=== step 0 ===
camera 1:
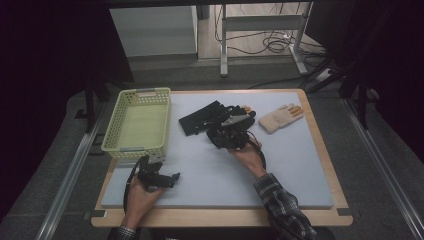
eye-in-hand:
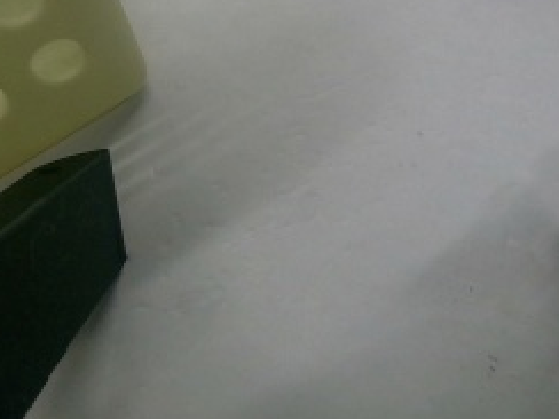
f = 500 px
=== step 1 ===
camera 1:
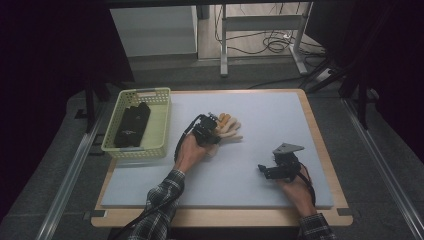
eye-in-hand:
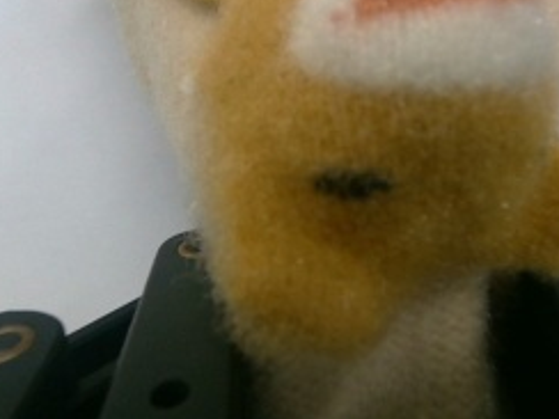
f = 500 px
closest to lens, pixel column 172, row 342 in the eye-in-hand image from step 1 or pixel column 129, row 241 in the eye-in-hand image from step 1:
pixel column 172, row 342 in the eye-in-hand image from step 1
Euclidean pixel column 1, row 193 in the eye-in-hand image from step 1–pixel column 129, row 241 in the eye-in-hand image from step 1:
3.6 cm
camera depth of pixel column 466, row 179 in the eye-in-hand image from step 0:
10.0 cm
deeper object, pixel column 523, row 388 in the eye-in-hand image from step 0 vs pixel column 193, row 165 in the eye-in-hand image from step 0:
pixel column 193, row 165 in the eye-in-hand image from step 0
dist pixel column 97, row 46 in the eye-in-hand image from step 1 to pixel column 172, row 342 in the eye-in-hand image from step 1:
10.3 cm
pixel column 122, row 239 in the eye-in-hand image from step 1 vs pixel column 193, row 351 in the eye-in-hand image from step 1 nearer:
pixel column 193, row 351 in the eye-in-hand image from step 1
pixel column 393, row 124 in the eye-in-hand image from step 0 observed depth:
10.7 cm
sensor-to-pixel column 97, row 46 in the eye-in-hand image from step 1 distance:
13.8 cm
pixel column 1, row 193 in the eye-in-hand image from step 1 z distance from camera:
13.2 cm
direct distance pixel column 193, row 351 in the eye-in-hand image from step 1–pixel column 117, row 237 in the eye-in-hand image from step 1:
7.2 cm
